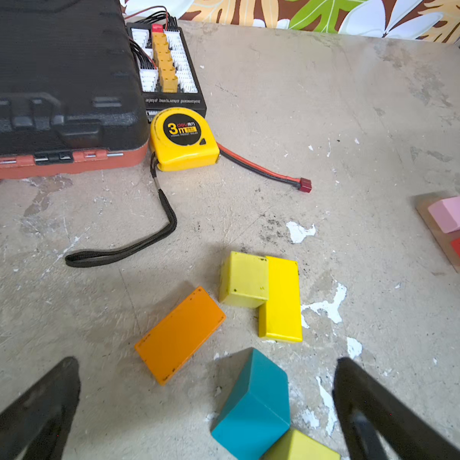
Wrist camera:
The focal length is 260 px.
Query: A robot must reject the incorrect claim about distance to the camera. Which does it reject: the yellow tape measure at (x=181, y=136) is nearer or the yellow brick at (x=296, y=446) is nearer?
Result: The yellow tape measure is nearer
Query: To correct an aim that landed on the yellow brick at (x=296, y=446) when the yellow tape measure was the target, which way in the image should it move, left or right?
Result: Left
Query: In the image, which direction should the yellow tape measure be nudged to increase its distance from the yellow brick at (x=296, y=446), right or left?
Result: Left
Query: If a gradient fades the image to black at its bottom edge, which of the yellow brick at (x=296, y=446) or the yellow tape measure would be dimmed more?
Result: The yellow brick
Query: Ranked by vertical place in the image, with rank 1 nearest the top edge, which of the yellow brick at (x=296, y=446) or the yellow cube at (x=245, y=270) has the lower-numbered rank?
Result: The yellow cube
